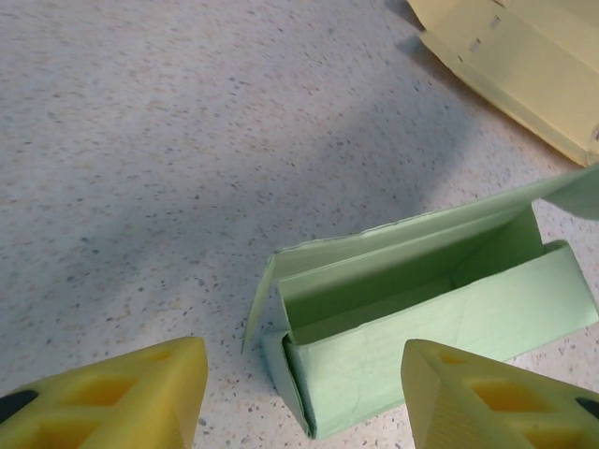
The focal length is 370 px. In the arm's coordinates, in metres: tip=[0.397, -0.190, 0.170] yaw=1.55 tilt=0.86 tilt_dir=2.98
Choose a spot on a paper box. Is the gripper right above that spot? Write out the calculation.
Paper box: at (335, 362)
Where the gripper would land: (285, 360)
Offset right in the picture: about 0.019 m
Offset up in the picture: about -0.001 m
Picture right, in the arm's axes = (cos(yaw), sin(yaw)) = (cos(1.55), sin(1.55)) = (0.021, 1.000)
Picture up, in the arm's axes = (-sin(yaw), cos(yaw)) = (-1.000, 0.021)
Move = offset right * picture right + offset up * picture up = 0.019 * (0.021, 1.000) + (-0.001) * (-1.000, 0.021) = (0.001, 0.019) m
Goal = tip + move = (0.397, -0.190) + (0.001, 0.019) = (0.398, -0.171) m
Distance to move = sqrt(0.001^2 + 0.019^2) = 0.019 m
Lined up (within 0.02 m)? 0.019 < 0.02, so yes
